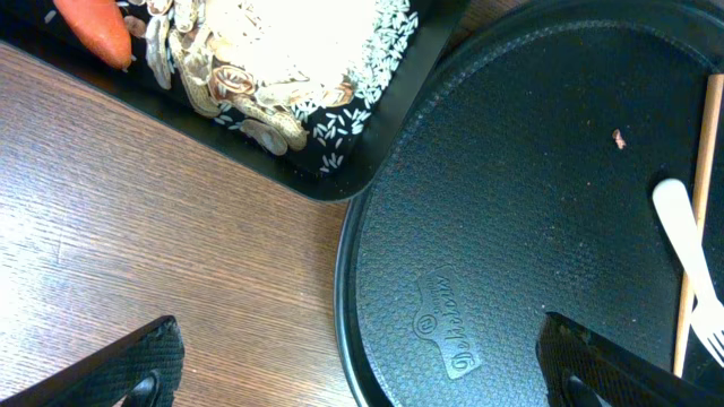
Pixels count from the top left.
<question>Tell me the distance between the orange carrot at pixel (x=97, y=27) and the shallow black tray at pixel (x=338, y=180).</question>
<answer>5.1 inches</answer>
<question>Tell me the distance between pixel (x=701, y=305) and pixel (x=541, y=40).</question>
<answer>9.6 inches</answer>
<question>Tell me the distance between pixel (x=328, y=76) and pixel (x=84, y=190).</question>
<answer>5.6 inches</answer>
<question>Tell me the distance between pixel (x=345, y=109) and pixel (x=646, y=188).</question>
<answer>8.8 inches</answer>
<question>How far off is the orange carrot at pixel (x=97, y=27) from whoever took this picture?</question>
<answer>6.4 inches</answer>
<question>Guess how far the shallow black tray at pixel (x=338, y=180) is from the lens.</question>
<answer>8.1 inches</answer>
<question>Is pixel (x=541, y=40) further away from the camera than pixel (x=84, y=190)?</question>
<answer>yes</answer>
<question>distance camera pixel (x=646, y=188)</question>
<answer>10.2 inches</answer>
